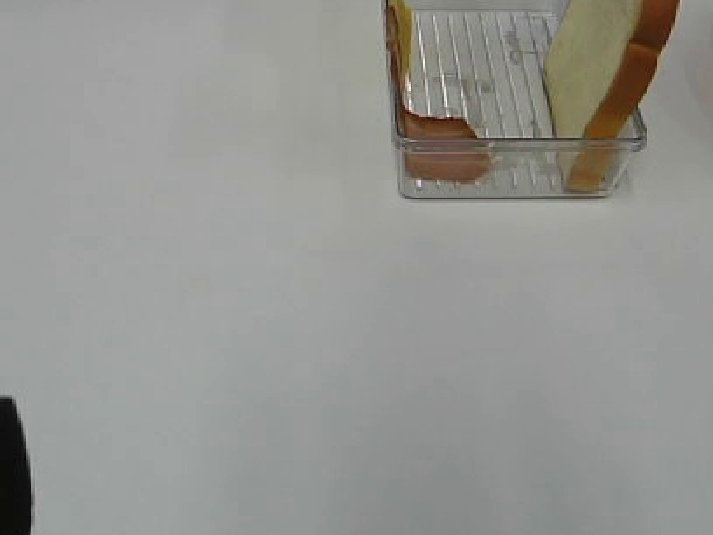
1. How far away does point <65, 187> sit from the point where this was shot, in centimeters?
47.0cm
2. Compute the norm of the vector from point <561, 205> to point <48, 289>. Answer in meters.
0.274m
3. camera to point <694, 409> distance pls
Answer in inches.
15.8in
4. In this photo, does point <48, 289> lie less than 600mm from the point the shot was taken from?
yes
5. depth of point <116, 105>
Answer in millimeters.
512mm
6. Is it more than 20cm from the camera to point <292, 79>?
yes
